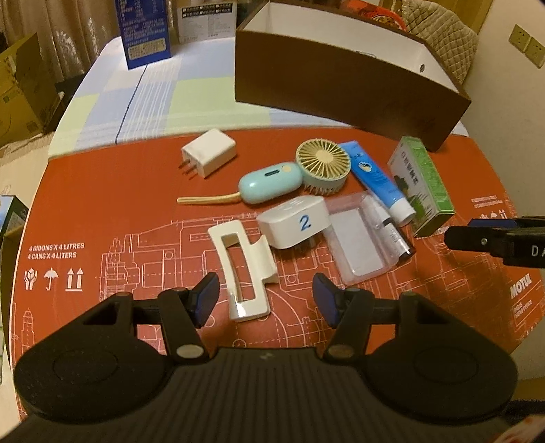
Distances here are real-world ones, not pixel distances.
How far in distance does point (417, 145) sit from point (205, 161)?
256 millimetres

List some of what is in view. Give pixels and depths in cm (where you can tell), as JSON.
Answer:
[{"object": "mint fan", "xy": [321, 166], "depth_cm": 27.0}, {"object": "white hair clip", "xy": [244, 268]}, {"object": "clear plastic case", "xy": [360, 242]}, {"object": "white charger", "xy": [209, 157], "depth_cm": 26.9}]

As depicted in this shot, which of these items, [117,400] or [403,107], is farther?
[403,107]

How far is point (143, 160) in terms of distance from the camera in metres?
0.288

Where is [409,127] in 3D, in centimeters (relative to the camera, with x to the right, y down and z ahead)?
(20.8, -14.1, 33.1)

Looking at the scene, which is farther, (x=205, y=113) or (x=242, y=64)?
(x=205, y=113)

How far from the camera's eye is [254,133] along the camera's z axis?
0.328m

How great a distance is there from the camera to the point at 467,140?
0.404 meters

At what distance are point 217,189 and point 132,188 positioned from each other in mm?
103

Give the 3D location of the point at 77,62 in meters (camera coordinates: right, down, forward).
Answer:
(-1.203, -0.977, 1.019)

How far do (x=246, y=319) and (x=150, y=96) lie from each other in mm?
362

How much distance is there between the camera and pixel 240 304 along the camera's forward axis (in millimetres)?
195

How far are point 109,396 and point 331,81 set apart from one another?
359mm

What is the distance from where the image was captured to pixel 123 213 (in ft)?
0.817

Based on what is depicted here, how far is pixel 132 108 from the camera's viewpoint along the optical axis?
0.330 meters

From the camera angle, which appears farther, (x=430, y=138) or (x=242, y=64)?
(x=430, y=138)

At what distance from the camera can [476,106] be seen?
713 millimetres

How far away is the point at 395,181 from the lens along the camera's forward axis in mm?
316
